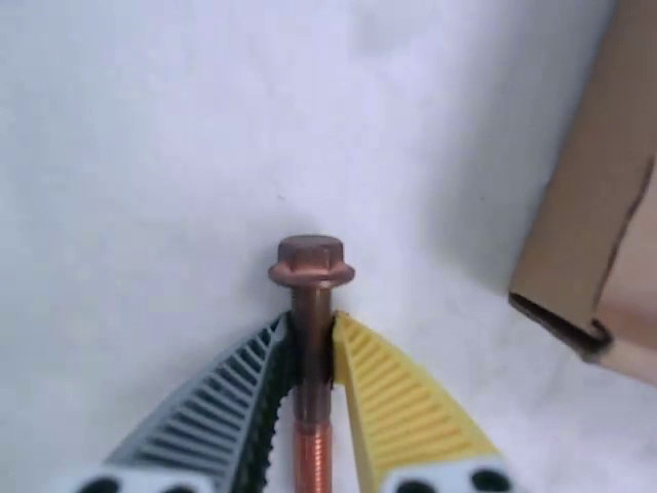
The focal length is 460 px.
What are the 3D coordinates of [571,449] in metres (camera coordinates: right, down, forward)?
(0.069, 0.057, 0.132)

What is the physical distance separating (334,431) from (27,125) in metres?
0.12

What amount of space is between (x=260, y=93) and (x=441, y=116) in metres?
0.05

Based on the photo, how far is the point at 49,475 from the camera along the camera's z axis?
0.419 feet

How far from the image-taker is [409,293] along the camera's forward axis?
0.13 metres

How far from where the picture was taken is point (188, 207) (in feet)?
0.41

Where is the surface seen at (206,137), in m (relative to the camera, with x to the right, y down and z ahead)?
(-0.032, -0.029, 0.122)

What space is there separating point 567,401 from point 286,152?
0.343 feet

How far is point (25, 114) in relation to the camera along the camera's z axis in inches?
4.75

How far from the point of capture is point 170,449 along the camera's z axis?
0.269 ft

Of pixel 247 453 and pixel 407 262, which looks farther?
pixel 407 262

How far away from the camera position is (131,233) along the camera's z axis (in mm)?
124

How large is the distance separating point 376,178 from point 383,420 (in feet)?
0.20

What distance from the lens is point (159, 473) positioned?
75mm

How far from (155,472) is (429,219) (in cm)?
8.8

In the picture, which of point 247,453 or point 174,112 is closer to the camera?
point 247,453

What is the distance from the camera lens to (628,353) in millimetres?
88

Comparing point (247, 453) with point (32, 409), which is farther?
point (32, 409)

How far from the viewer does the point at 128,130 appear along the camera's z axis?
12.2 centimetres

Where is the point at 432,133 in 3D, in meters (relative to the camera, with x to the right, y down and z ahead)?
(0.027, -0.030, 0.123)

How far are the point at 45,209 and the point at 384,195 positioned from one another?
90mm
